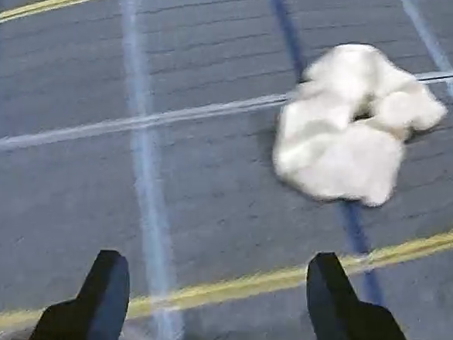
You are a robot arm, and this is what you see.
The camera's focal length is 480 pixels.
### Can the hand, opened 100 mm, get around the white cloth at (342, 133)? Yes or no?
yes

